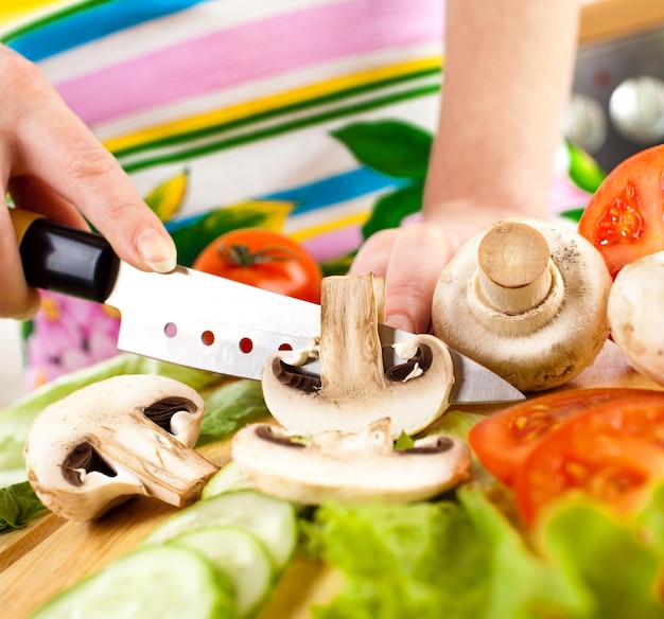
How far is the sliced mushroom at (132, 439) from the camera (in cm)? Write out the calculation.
Edge pixels: (26, 466), (218, 466)
True size: about 4.9 cm
Apparent size = 218 - 26 = 192 px
Focal length: about 1320 px
Distance from the camera = focal length * true size / apparent size = 1320 * 4.9 / 192 = 33.7 cm
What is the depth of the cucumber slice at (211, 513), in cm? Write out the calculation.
Edge pixels: (156, 528), (292, 555)
True size: about 3.2 cm
Apparent size = sqrt((292 - 156)^2 + (555 - 528)^2) = 139 px
Distance from the camera = focal length * true size / apparent size = 1320 * 3.2 / 139 = 30.4 cm
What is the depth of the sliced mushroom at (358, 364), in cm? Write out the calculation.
Edge pixels: (262, 368), (453, 368)
True size: about 5.1 cm
Apparent size = 453 - 262 = 191 px
Distance from the camera = focal length * true size / apparent size = 1320 * 5.1 / 191 = 35.2 cm
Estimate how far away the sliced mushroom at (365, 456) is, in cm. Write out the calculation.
Edge pixels: (233, 462), (470, 457)
True size: about 5.5 cm
Apparent size = sqrt((470 - 233)^2 + (462 - 457)^2) = 237 px
Distance from the camera = focal length * true size / apparent size = 1320 * 5.5 / 237 = 30.6 cm
